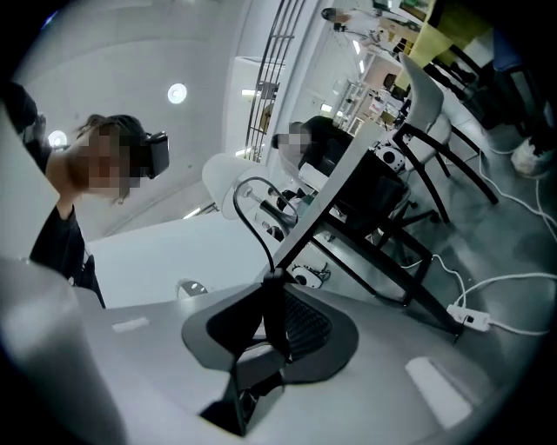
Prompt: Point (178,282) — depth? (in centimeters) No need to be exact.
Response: Maybe 161 centimeters.

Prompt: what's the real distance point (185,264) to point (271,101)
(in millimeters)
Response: My estimate is 4144 millimeters.

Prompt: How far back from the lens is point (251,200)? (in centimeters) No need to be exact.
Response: 50 centimeters, roughly.

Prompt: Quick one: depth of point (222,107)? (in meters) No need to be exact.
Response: It's roughly 3.38 meters from the lens.

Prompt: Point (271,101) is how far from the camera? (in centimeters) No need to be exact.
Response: 273 centimeters or so.

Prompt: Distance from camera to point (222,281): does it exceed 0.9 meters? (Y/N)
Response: Y.

